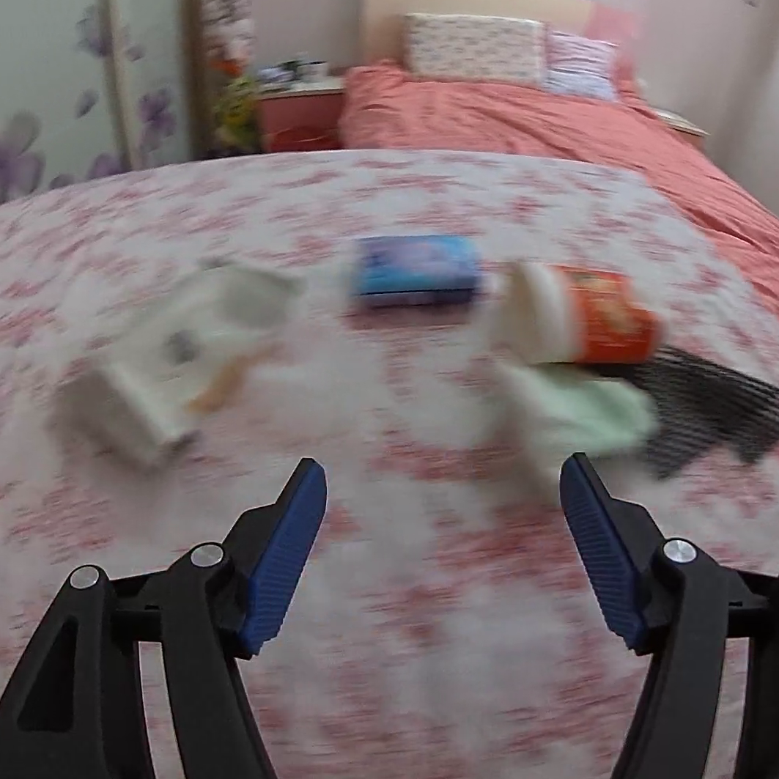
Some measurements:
[request] From the camera's angle, does the blue packet at pixel (415, 269) head right if it's pushed away from the green rag?
(a) yes
(b) no
[reply] (b)
[request] Rotate the picture so its right edge becomes the top. Is the blue packet at pixel (415, 269) now below or above the green rag?
(a) above
(b) below
[reply] (b)
[request] In a selfie-style mirrored version of this photo, is the orange cup on the right side?
(a) no
(b) yes
[reply] (a)
[request] Would the orange cup be in the half of this photo touching the neighbouring image if the neighbour went on the left?
(a) no
(b) yes
[reply] (a)
